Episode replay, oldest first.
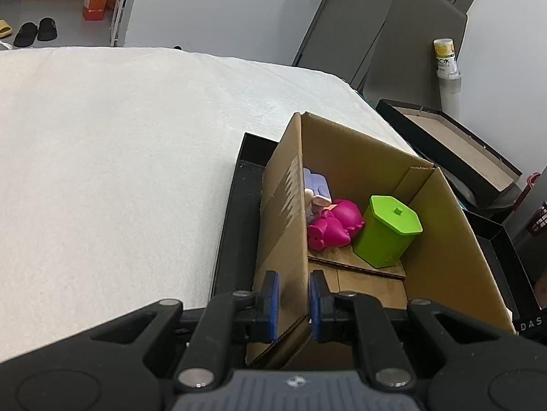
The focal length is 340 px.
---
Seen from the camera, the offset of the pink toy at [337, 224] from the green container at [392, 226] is 4.8 cm to the left, 0.2 cm up and 0.3 cm forward.
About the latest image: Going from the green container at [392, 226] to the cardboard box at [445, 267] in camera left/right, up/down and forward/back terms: 4.5 cm to the right, 3.5 cm down and 1.8 cm back.
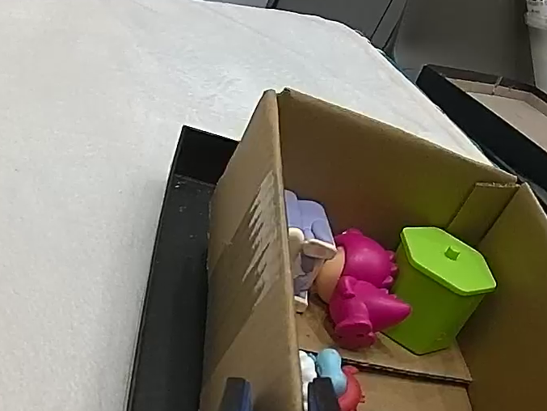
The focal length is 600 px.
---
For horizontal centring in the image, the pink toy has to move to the left.
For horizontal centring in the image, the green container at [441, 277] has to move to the left.
